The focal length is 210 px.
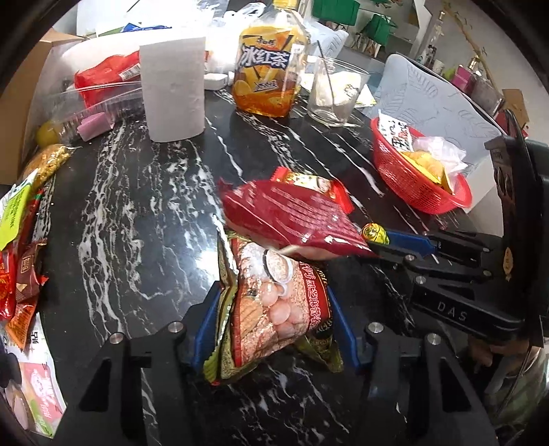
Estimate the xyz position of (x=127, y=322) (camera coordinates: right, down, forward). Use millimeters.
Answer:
(-101, 62, 109)

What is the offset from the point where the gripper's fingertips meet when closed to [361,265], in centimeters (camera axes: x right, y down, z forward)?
(7.5, -0.7, 3.9)

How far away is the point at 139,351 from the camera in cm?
6.2

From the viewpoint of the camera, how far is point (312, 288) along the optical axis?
97mm

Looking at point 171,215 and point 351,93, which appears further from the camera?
point 351,93

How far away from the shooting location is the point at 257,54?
20.3 centimetres

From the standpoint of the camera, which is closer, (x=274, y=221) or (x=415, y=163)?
(x=274, y=221)

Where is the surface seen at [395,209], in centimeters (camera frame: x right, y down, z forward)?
(14.6, -2.8, 22.1)

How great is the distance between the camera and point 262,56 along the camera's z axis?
20.4 cm

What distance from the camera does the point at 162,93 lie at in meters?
0.164

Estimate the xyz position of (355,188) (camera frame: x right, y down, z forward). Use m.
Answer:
(0.094, -0.050, 0.225)

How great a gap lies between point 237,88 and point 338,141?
0.170m

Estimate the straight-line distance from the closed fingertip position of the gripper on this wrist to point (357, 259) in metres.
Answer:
0.083

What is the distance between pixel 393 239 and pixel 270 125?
0.221 m

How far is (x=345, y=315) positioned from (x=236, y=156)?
0.193 metres

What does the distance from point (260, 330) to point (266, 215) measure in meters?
0.059

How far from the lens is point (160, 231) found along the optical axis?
153mm

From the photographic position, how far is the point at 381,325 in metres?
0.075

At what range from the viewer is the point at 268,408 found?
0.098m

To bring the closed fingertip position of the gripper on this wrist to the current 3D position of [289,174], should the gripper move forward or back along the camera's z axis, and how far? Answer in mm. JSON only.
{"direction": "forward", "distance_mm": 55}

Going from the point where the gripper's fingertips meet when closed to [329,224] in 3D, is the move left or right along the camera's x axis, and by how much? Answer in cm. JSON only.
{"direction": "right", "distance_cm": 3.2}

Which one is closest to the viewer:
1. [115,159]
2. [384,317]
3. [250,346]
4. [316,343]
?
[250,346]

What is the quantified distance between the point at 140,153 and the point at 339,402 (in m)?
0.308

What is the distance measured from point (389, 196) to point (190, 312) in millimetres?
246

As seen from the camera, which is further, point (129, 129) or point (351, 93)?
point (351, 93)

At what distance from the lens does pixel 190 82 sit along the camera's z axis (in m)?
0.170

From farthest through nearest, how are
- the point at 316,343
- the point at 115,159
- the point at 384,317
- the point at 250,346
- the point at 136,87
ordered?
the point at 136,87
the point at 115,159
the point at 384,317
the point at 316,343
the point at 250,346
